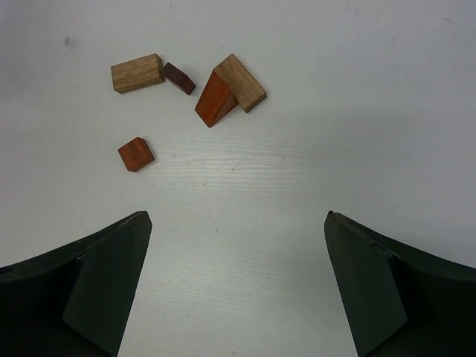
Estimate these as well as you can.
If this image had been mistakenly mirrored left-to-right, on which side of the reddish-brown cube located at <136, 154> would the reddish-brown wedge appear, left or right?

Left.

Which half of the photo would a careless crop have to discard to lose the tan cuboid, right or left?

Left.

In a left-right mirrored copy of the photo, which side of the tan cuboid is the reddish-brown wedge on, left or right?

Left.

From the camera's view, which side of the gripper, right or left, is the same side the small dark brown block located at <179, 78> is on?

Left.

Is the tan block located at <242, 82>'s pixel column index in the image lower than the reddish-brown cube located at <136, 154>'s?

No.

